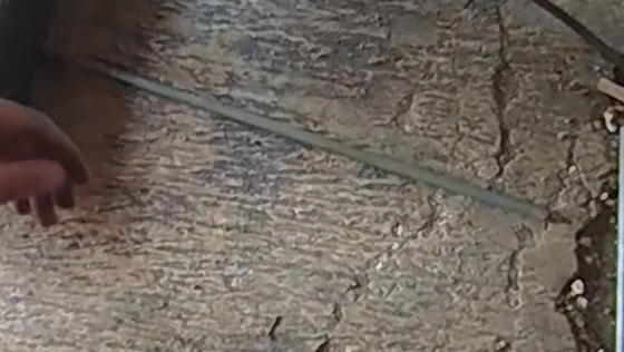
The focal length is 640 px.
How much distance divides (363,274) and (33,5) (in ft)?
1.296

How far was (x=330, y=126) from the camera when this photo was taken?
61.4cm

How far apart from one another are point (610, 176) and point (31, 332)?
543 millimetres

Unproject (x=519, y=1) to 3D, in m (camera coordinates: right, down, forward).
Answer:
(0.207, -0.174, 0.644)

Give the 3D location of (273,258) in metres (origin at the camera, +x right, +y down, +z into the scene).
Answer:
(-0.035, 0.075, 0.580)

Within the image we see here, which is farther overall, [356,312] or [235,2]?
[235,2]

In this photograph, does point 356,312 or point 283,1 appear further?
point 283,1

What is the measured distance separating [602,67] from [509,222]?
185 millimetres

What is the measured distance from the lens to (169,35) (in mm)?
644

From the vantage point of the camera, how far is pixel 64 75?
0.616 meters

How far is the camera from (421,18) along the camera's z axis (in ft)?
2.111

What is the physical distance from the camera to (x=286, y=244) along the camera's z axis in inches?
22.97

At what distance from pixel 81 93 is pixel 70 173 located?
0.964 feet

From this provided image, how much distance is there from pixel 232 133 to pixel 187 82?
0.069 meters

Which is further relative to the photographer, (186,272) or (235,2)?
(235,2)

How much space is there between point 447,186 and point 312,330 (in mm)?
180

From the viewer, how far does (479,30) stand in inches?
25.18

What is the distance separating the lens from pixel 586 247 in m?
0.583

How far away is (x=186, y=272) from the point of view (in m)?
0.580

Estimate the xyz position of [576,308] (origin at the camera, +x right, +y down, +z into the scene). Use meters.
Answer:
(0.234, 0.117, 0.571)

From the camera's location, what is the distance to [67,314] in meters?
0.571
